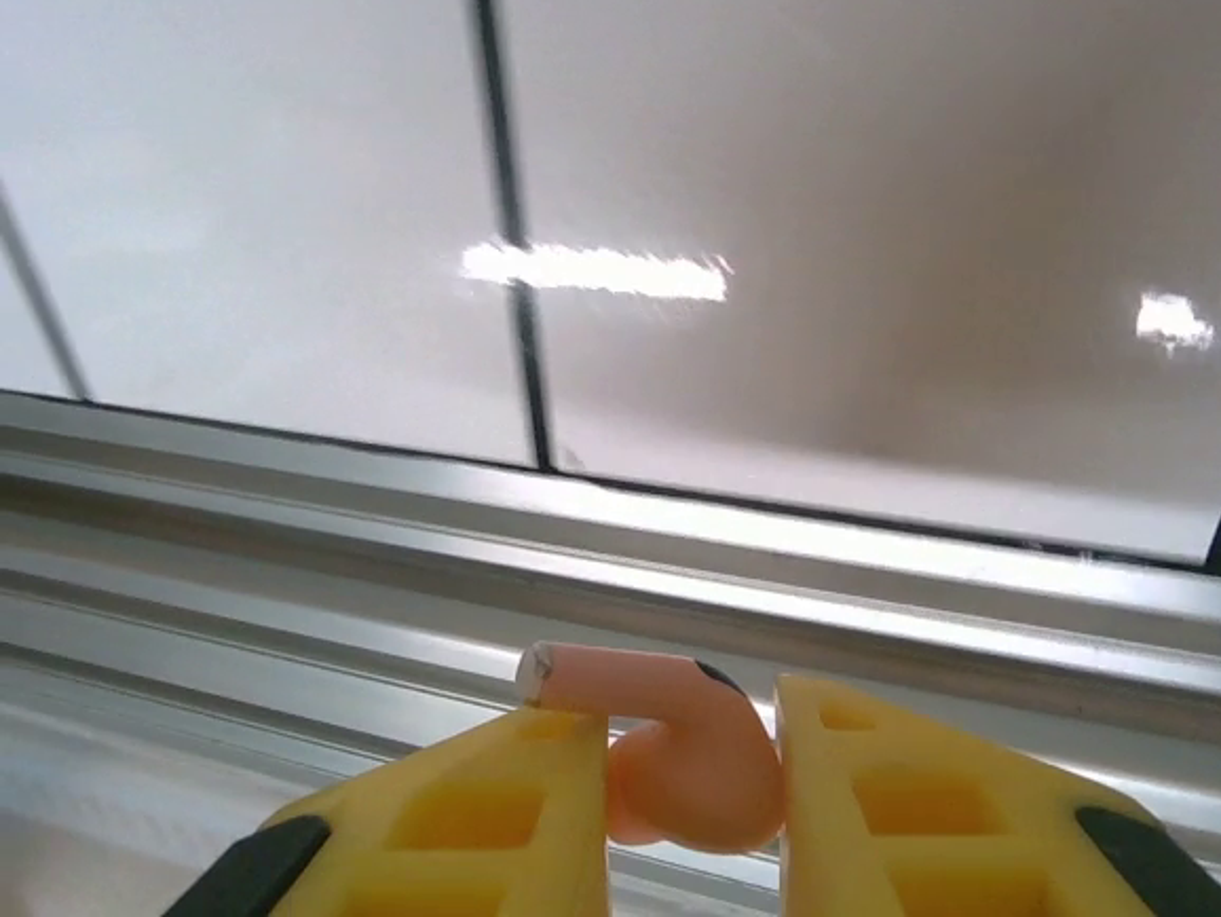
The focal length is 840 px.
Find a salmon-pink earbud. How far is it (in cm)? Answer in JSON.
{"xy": [691, 778], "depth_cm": 8.7}
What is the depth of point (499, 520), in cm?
16.5
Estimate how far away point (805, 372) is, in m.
0.116
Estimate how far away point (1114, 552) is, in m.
0.116
